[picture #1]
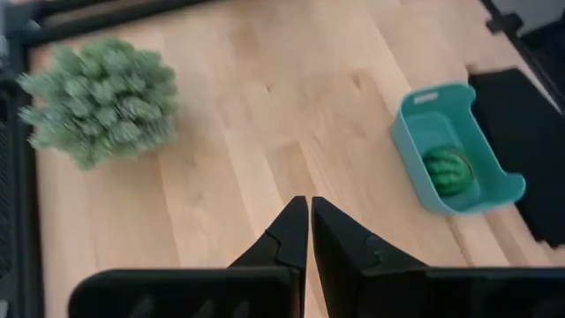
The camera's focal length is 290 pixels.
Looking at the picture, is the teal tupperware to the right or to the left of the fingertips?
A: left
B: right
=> B
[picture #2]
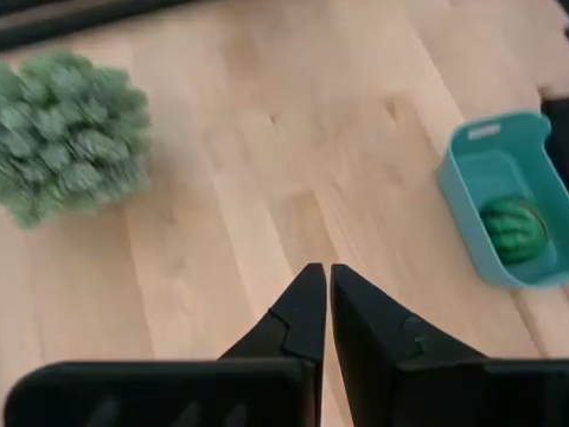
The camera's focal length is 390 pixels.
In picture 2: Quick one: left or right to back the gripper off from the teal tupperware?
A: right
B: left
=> B
